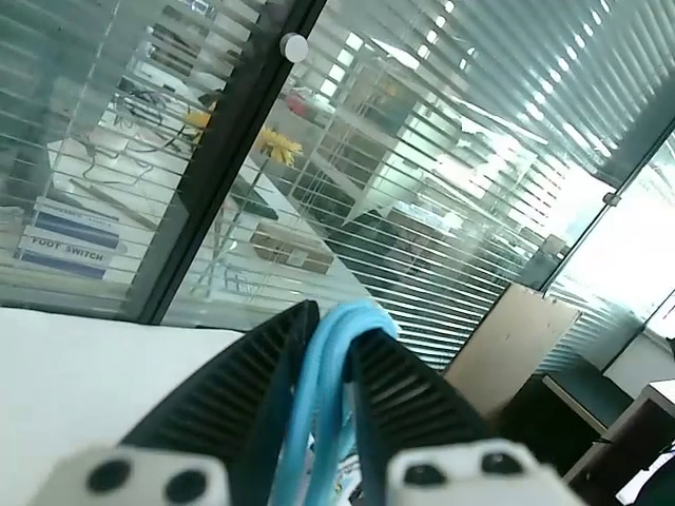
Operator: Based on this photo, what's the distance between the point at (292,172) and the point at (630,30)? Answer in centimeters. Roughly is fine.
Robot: Approximately 80 cm.
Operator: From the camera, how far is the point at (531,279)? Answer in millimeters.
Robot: Somewhere near 1363 mm.
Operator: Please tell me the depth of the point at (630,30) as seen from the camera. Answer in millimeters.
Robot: The depth is 1003 mm.
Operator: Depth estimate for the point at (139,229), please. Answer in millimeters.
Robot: Maybe 687 mm.
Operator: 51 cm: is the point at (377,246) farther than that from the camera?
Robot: Yes
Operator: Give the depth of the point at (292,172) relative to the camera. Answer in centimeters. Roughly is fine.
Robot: It's 79 cm away.
